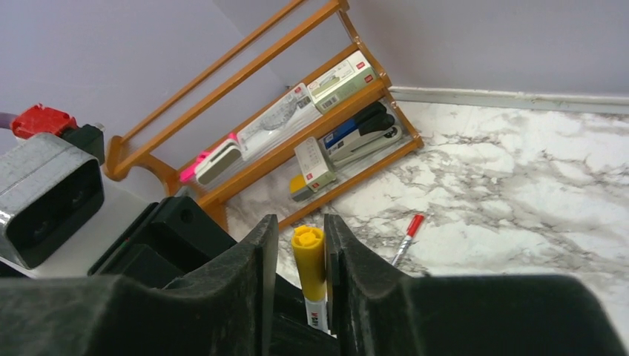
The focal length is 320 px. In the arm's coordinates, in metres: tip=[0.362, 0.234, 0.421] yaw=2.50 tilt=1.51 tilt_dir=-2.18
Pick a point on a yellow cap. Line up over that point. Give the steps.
Yellow cap: at (308, 239)
Where the gripper would land: (456, 343)
Gap right in the image ≈ 0.015 m, after correcting for the viewing angle (in raw pixels, the point is left of the landing spot)
Gap up in the image ≈ -0.021 m, after correcting for the viewing angle (in raw pixels, the point is above the landing spot)
Image right, in the arm's axes = (cos(yaw), sin(yaw)) = (cos(2.50), sin(2.50)) = (-0.801, 0.598)
Image up, in the arm's axes = (-sin(yaw), cos(yaw)) = (-0.598, -0.801)
Move = gap right × image right + gap up × image up = 0.015 × (-0.801, 0.598) + (-0.021) × (-0.598, -0.801) = (0.001, 0.026) m
Goal = tip + move = (0.362, 0.234) + (0.001, 0.026) = (0.363, 0.260) m
Length of the move = √(0.001² + 0.026²) = 0.026 m
Lined up before the move (within 0.02 m)? 0.026 ≥ 0.02, so no
